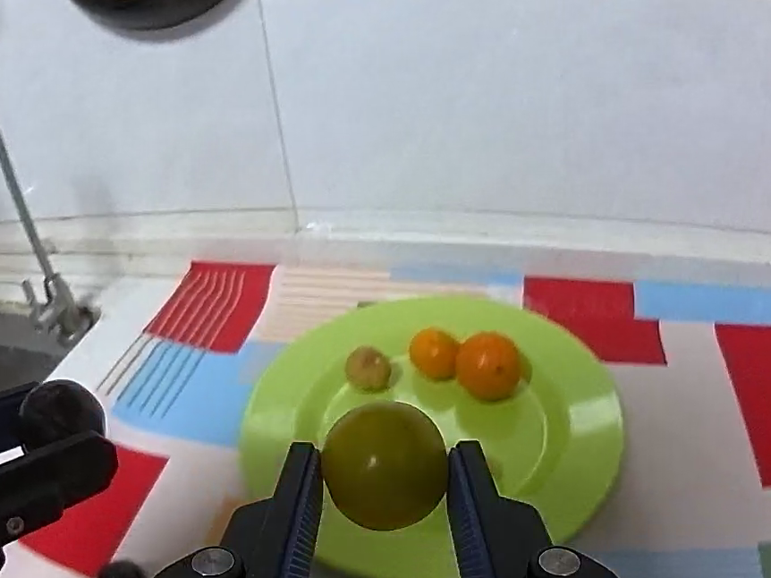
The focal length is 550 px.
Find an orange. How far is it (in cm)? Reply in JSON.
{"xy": [487, 362], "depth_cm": 31.0}
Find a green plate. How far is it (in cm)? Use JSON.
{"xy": [552, 443], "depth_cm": 28.8}
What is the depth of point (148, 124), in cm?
42.6
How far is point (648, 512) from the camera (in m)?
0.251
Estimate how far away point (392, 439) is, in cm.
10.6
